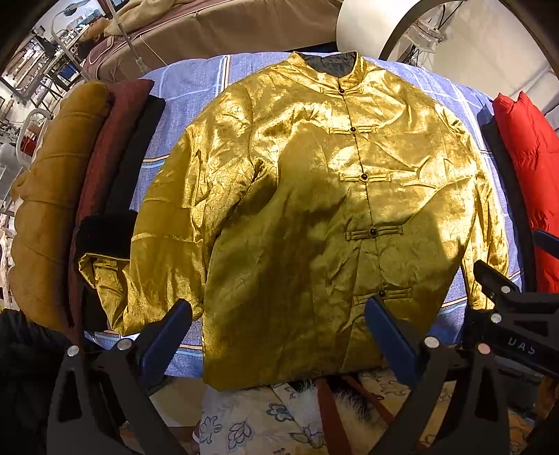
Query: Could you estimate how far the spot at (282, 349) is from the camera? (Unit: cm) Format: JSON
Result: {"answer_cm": 23.7}
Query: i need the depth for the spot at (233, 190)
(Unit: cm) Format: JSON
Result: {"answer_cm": 24.6}
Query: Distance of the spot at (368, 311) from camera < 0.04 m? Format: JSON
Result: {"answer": false}
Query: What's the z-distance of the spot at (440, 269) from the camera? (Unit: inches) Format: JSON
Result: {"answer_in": 8.9}
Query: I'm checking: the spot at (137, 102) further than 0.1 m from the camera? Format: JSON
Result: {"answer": true}
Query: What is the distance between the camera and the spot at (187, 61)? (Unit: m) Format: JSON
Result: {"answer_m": 0.356}
